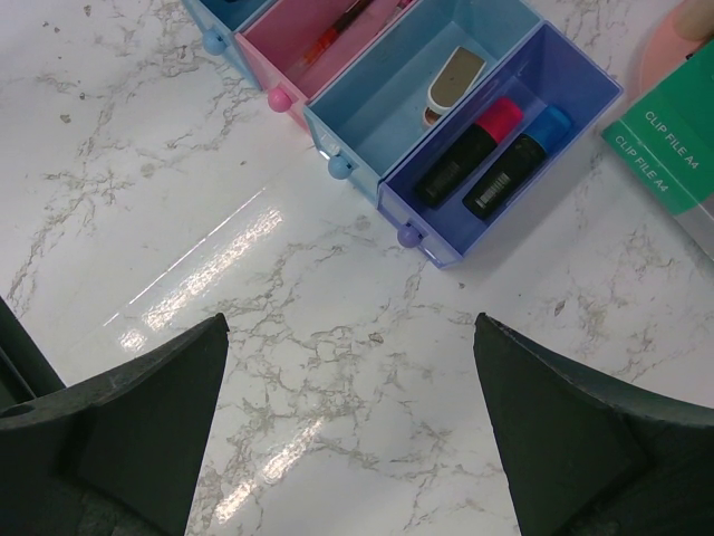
| the spot at <627, 103> depth estimate (centimetres) | 36.6 |
| depth reading for the spot at <277, 367> (centimetres) | 35.8 |
| dist the spot at <403, 162> to the spot at <277, 367> (centimetres) | 19.1 |
| 3D distance between the spot at <103, 288> and the spot at <627, 103> (centimetres) | 47.4 |
